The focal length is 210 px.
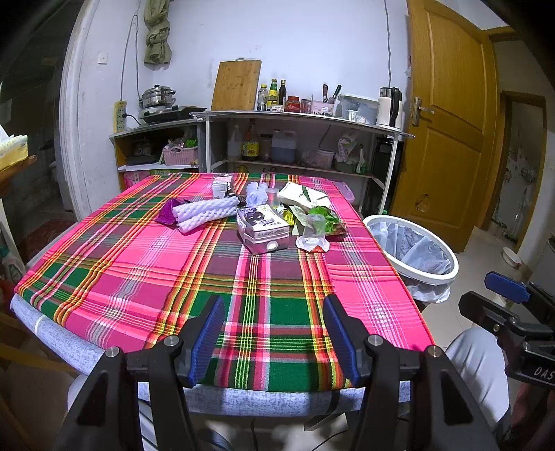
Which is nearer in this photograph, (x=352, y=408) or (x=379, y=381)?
(x=379, y=381)

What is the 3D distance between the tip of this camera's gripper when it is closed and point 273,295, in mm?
86

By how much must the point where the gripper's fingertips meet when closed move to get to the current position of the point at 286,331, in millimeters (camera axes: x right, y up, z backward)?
(10, -43, -45)

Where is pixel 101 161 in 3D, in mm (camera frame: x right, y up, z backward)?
(-1141, 535, -971)

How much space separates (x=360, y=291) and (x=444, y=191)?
1395mm

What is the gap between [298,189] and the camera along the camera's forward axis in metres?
0.398

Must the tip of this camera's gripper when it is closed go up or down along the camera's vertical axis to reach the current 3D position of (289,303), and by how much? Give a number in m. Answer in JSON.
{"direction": "down", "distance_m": 0.026}

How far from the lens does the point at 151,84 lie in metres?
1.160

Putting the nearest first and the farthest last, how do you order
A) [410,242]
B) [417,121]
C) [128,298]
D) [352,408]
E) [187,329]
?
[187,329], [352,408], [128,298], [410,242], [417,121]

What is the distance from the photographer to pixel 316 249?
0.281 m

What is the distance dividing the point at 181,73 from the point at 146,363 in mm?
1890

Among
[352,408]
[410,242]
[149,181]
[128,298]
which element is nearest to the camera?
[352,408]

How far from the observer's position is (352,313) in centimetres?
19.4

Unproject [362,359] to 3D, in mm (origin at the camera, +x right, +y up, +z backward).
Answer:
(33, -44, -67)

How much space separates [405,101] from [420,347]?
5.168 ft

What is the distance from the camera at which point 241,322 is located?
7.19 inches

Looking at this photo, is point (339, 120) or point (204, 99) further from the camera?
point (204, 99)

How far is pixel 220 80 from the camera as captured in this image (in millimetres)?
1152

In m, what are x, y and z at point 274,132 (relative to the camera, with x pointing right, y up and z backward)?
(-0.004, 0.705, -1.240)

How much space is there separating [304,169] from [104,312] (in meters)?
1.299

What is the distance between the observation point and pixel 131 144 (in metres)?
1.141

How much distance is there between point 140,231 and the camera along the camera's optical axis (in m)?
0.306

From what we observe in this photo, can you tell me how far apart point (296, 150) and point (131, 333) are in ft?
4.599

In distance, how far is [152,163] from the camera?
1.163 metres

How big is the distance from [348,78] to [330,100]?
0.771ft

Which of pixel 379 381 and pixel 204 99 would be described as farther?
pixel 204 99

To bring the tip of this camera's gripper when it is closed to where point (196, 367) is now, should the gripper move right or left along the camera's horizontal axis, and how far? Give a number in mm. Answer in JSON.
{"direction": "left", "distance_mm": 29}
